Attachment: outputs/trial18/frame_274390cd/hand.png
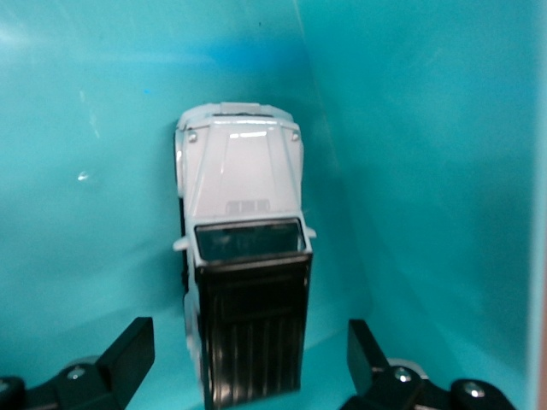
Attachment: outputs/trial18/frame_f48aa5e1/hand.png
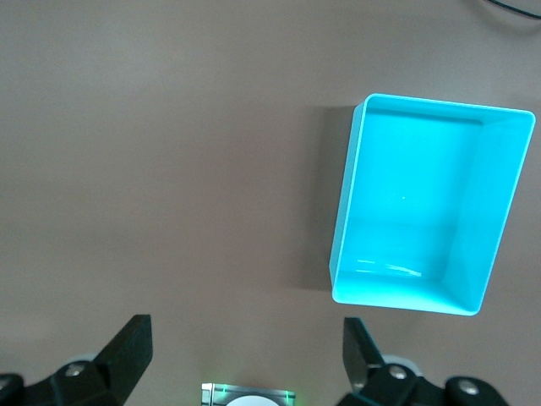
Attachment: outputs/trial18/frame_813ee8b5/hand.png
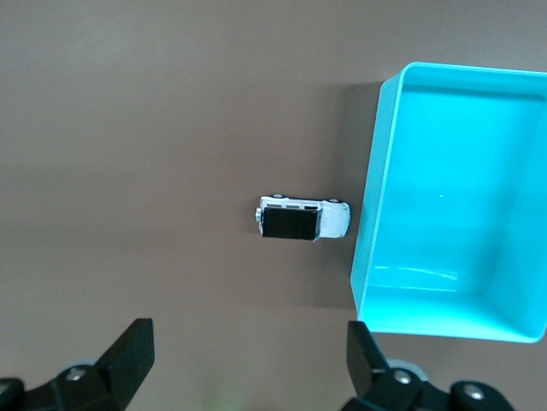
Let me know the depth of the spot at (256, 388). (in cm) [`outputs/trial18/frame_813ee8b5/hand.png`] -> 57.5
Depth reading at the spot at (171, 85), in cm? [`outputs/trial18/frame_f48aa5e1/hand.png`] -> 53.7
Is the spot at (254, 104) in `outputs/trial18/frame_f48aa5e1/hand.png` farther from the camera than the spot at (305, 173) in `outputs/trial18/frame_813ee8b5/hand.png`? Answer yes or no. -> Yes.
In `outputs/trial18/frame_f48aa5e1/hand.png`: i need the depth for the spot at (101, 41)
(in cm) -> 52.1
